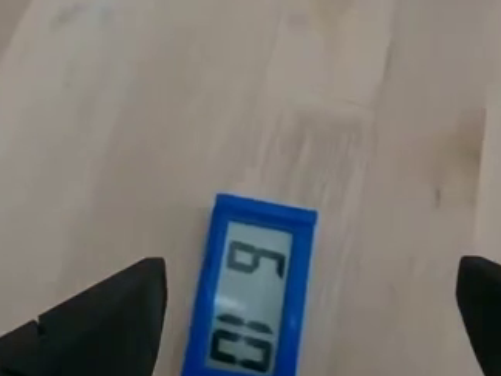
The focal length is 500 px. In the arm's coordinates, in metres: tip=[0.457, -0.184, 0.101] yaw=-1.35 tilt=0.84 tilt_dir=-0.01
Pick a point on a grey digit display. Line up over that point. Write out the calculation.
Grey digit display: pixel (248, 310)
Going straight down, the gripper lands at: (250, 325)
Gap right in the image ≈ 0.000 m
Gap up in the image ≈ 0.004 m
Image right, in the arm's axes = (cos(yaw), sin(yaw)) = (cos(-1.35), sin(-1.35)) = (0.219, -0.976)
Image up, in the arm's axes = (-sin(yaw), cos(yaw)) = (0.976, 0.219)
Move = gap right × image right + gap up × image up = 0.000 × (0.219, -0.976) + 0.004 × (0.976, 0.219) = (0.004, 0.001) m
Target = tip + move = (0.457, -0.184) + (0.004, 0.001) = (0.461, -0.183) m
Length of the move = √(0.004² + 0.001²) = 0.004 m
Lined up before the move (within 0.02 m)? 0.004 < 0.02, so yes
